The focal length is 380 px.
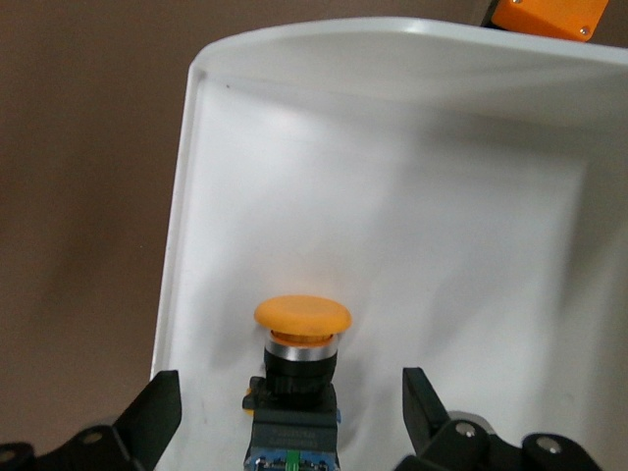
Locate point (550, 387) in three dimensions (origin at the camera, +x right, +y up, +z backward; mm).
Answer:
(111, -71, -178)

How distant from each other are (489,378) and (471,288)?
44mm

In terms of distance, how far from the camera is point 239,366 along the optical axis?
0.171m

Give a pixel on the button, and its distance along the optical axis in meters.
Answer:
[299,353], 0.139 meters

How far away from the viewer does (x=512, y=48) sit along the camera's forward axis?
11.0cm

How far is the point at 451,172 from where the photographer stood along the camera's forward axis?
0.557 feet

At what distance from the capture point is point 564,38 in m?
0.326

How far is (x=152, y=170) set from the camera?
38.0cm

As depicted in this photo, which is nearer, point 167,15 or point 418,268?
point 418,268

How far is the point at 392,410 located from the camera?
0.177 meters

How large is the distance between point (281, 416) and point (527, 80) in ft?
0.487

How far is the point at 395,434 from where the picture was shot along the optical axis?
0.178m

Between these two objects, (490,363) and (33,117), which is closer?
(490,363)

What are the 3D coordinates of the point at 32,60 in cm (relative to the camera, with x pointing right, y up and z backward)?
(-27.9, 17.4, -37.0)

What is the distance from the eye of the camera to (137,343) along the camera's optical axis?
0.392 m

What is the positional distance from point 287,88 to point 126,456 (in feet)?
0.472

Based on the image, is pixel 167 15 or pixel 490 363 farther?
pixel 167 15

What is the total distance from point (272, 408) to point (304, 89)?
13.2cm
